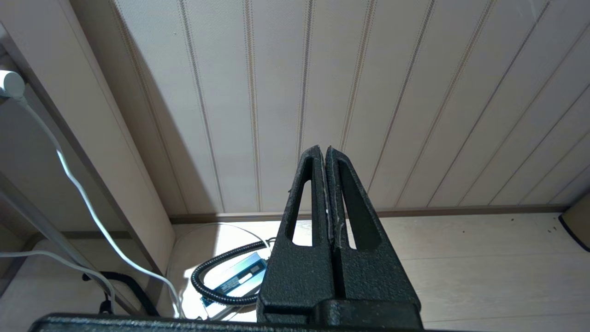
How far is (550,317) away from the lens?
72.1cm

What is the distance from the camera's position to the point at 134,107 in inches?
28.72

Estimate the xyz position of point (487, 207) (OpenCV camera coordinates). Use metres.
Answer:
(0.615, 0.128, 0.950)

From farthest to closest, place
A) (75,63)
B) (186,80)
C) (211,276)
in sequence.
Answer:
(211,276)
(186,80)
(75,63)

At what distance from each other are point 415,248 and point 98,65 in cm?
91.9

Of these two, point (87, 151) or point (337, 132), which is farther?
point (337, 132)

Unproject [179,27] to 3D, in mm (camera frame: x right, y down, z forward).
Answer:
(-230, -276, 585)

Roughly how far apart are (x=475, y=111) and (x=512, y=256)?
0.44 meters

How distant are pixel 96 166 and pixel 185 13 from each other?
1.133 ft

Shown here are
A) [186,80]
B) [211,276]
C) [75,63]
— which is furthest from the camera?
[211,276]

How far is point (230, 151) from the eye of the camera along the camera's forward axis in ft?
2.73

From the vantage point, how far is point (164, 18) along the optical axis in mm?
572

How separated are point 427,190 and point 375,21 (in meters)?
0.56

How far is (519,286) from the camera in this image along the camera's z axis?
772 millimetres

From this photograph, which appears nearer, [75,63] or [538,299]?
[75,63]

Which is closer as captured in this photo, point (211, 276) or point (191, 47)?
point (191, 47)

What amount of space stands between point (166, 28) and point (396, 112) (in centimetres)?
53.4

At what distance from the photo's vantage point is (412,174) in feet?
2.85

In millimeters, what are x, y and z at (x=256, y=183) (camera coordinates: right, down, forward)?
(-123, 51, 934)

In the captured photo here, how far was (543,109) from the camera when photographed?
67.8 centimetres

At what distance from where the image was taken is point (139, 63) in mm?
644

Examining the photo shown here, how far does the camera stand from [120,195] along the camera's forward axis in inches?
26.36

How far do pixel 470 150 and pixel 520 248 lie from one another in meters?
0.34
